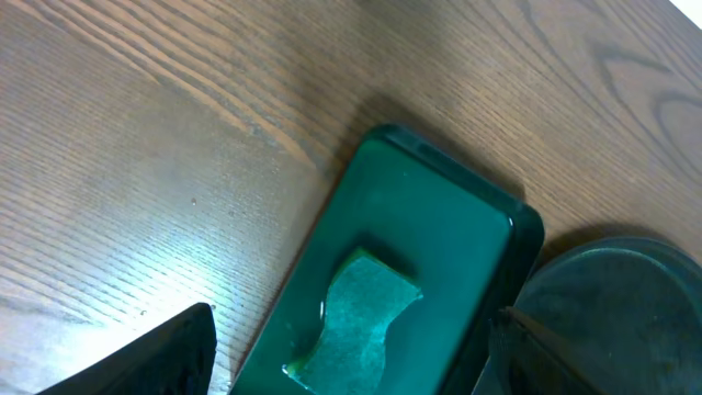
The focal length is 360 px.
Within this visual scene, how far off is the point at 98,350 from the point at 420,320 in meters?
0.262

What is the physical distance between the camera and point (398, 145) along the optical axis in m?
0.313

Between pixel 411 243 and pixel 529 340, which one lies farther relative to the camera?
pixel 411 243

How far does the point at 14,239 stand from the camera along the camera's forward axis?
9.88 inches

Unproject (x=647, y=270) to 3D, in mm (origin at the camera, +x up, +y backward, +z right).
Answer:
(-80, -386, 322)

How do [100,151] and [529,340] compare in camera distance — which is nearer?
[529,340]

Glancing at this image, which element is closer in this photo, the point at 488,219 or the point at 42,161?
the point at 42,161

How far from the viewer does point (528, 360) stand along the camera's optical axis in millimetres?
77

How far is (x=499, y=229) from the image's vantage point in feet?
1.124

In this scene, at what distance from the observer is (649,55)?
0.382 metres

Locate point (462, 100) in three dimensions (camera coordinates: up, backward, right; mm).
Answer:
(90, -331, 101)

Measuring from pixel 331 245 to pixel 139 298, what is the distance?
0.506 feet

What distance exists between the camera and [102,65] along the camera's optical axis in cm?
26.0

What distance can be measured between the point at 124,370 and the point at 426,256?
287 mm

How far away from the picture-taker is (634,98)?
0.380m

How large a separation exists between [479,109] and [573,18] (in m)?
0.144

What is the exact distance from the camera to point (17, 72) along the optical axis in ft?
0.812

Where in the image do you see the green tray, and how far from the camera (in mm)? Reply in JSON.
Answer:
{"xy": [440, 219], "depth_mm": 328}

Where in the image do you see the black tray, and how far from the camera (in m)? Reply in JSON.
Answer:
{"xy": [614, 313], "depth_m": 0.379}
